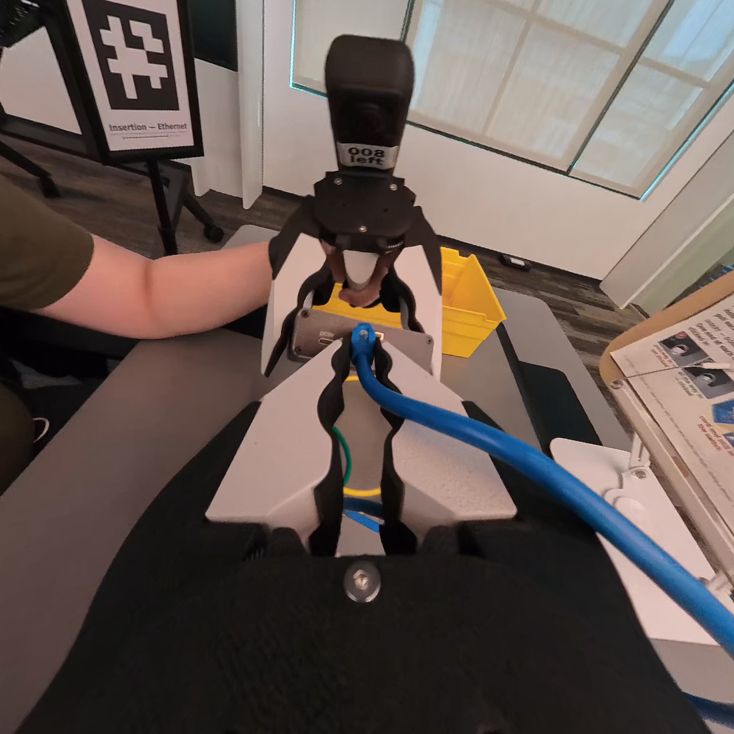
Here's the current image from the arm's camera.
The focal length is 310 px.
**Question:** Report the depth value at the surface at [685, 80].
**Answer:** I'd estimate 2125 millimeters.

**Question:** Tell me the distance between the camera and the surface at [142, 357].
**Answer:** Somewhere near 394 millimeters.

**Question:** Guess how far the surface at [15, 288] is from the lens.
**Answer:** That's 299 millimeters.

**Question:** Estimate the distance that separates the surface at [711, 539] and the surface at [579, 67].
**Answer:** Roughly 3102 millimeters.

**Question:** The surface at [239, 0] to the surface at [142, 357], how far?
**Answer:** Somewhere around 2322 millimeters.

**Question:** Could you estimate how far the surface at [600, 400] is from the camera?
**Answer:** Roughly 561 millimeters.

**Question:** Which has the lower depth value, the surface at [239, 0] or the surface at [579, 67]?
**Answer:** The surface at [239, 0] sits closer.

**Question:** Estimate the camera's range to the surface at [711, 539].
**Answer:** 244 millimeters or so.

